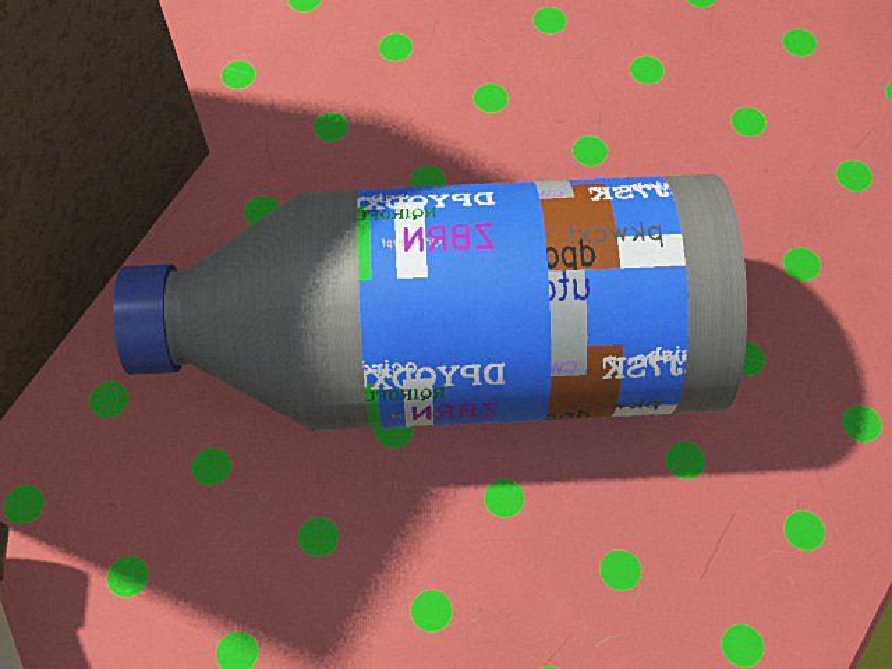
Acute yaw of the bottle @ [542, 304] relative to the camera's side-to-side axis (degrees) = 3
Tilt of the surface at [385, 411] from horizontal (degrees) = 82
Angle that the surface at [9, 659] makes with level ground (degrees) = 80
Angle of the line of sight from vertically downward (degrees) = 24
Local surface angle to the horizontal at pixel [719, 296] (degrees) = 28
